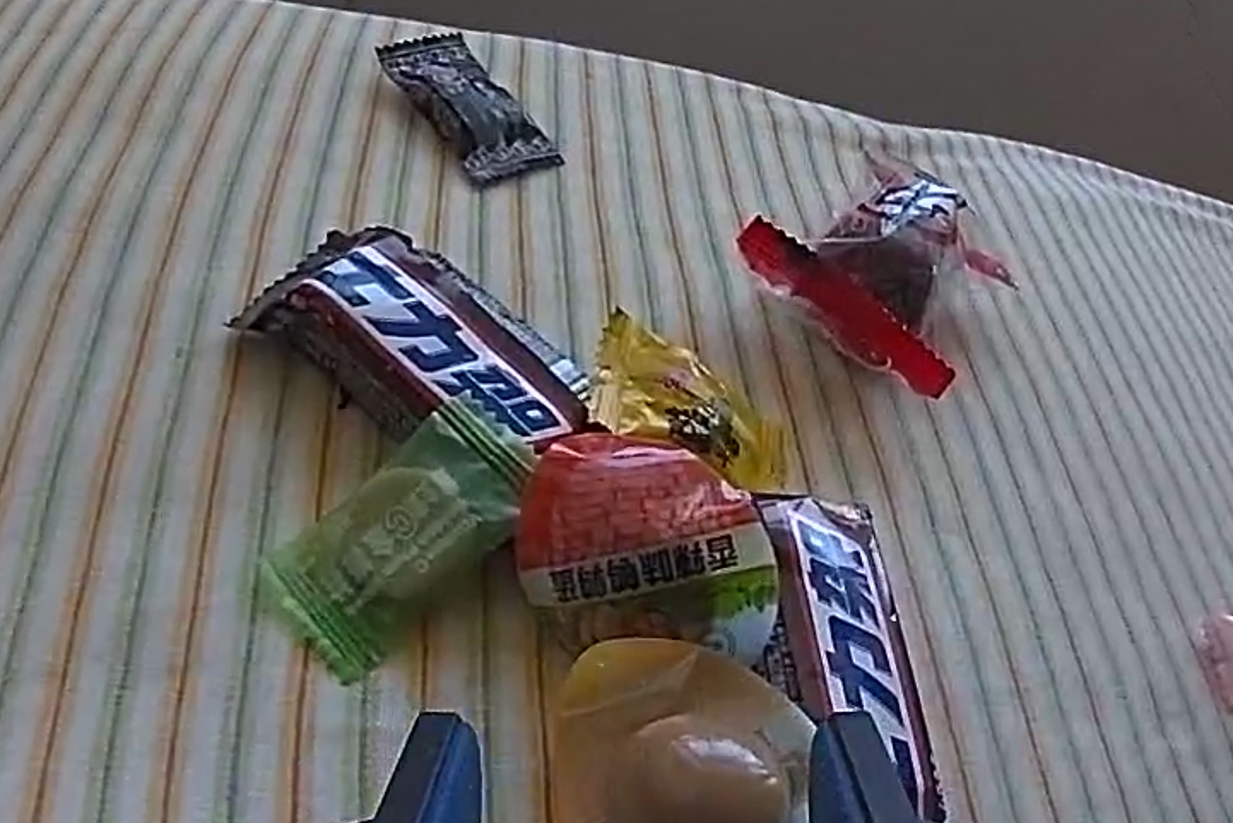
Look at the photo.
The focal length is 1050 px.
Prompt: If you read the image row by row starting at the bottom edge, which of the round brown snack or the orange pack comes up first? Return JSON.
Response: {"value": "the round brown snack"}

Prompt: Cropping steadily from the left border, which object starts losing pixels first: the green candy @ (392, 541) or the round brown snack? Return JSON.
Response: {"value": "the green candy"}

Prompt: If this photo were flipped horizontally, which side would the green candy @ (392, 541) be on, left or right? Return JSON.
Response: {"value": "right"}

